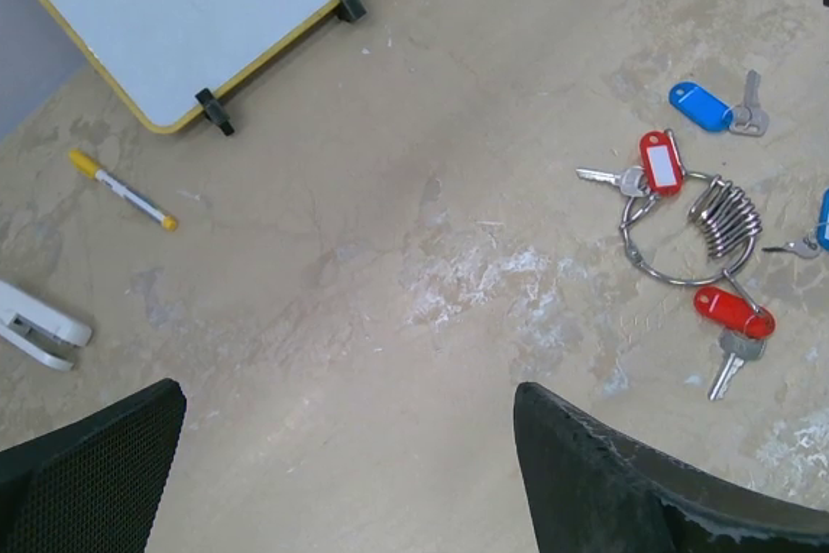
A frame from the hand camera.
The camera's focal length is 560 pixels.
The gripper's remaining advance to be level with the blue-tagged key @ x=695, y=100 is 29.5 cm.
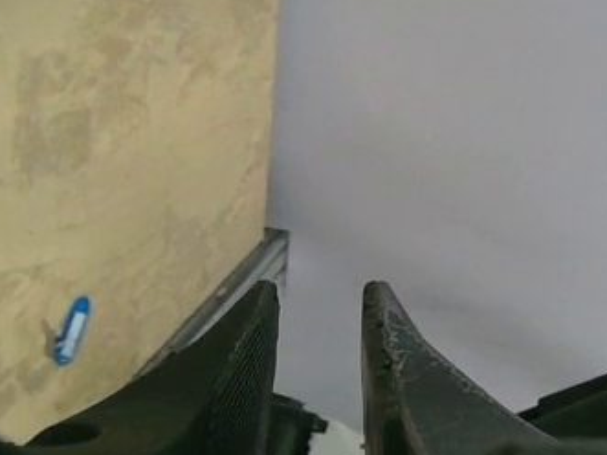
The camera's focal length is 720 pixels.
The gripper's remaining advance to be level with the blue-tagged key is 17.4 cm.
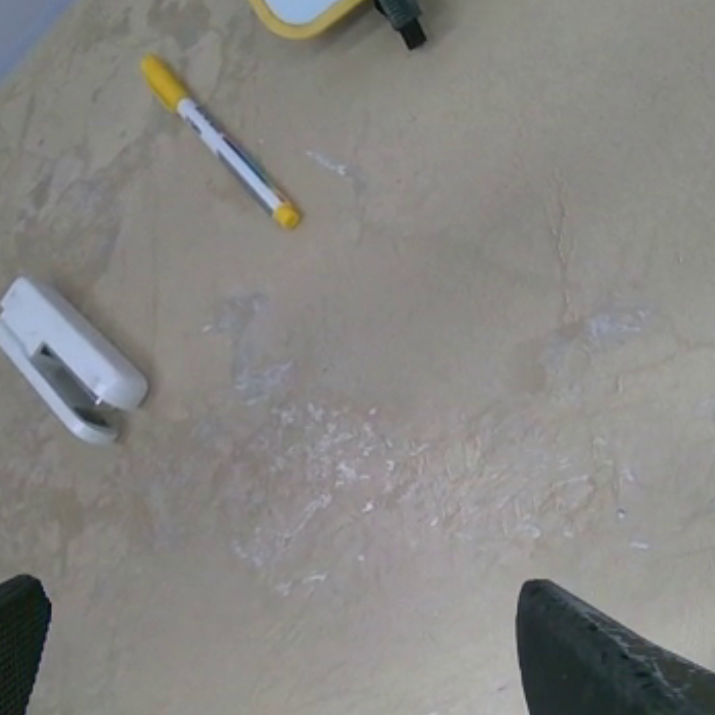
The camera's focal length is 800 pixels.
The gripper's remaining advance to be level with the yellow-capped marker @ x=161, y=79 is 34.8 cm.
